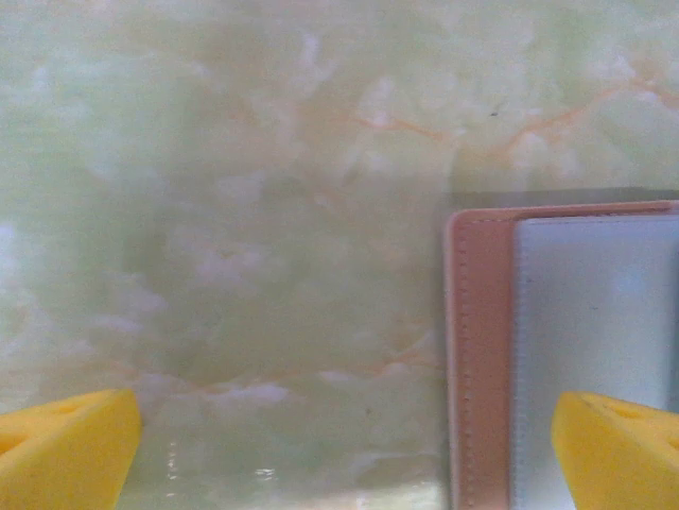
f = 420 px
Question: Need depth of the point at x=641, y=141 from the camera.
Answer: Close to 10.9 centimeters.

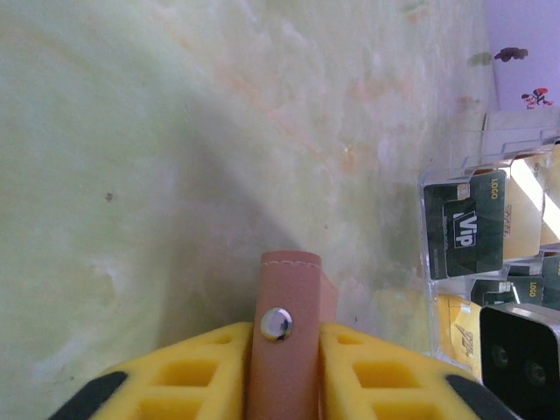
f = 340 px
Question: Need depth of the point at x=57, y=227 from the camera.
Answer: Close to 6.2 centimeters.

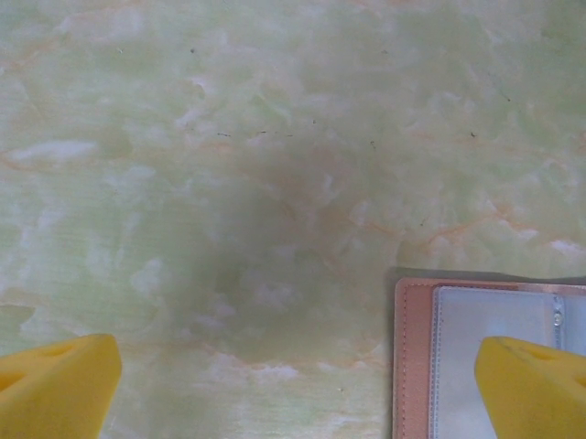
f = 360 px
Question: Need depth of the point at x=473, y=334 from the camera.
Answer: Close to 15.3 centimeters.

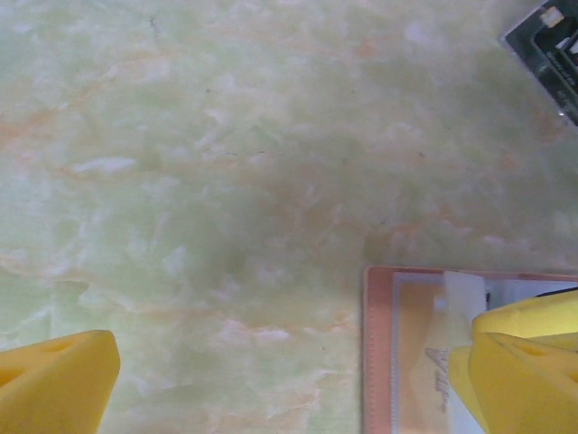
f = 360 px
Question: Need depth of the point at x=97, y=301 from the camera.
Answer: Close to 17.2 centimeters.

